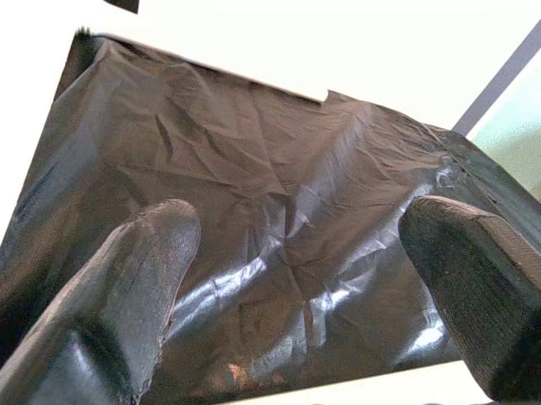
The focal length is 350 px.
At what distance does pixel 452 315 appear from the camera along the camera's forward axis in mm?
79

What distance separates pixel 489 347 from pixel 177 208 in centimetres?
7.8

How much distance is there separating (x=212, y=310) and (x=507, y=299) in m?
0.183

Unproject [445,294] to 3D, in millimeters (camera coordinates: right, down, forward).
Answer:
(41, 22, 82)

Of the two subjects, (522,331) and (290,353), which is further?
(290,353)

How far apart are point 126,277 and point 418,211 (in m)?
0.075

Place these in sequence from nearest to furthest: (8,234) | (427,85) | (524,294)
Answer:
(524,294) → (8,234) → (427,85)

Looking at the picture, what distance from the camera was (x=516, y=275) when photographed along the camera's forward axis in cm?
6.1

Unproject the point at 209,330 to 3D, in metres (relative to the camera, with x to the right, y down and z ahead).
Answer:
(-0.040, 0.079, 0.209)

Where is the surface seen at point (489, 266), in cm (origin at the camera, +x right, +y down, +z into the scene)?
(4.2, 1.3, 6.6)

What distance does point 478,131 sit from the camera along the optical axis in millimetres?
838

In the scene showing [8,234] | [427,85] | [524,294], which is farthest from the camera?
[427,85]

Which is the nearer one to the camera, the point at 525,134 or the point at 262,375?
the point at 262,375

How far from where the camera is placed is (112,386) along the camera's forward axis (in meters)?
0.061

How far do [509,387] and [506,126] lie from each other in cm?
96.7

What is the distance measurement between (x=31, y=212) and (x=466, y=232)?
238 millimetres

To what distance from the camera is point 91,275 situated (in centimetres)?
6.1

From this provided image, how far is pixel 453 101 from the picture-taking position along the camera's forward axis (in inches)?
31.27

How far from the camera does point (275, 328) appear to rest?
0.225 meters

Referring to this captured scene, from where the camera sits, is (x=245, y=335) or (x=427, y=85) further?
(x=427, y=85)

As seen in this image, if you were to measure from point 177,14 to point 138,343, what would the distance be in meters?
0.571

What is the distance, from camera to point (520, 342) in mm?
61

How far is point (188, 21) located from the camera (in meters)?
0.537
